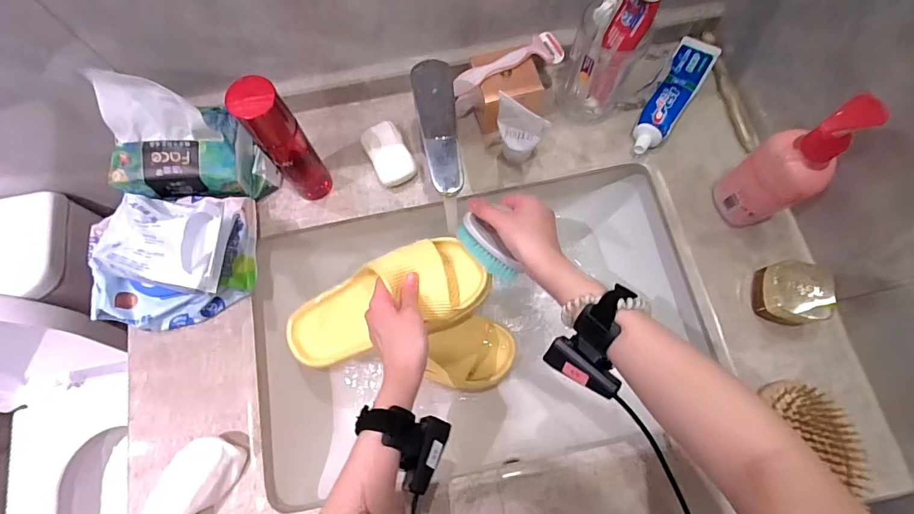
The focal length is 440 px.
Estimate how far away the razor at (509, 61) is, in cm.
50.7
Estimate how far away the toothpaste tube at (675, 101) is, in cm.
55.9
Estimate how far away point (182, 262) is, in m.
0.432
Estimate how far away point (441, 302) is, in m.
0.470
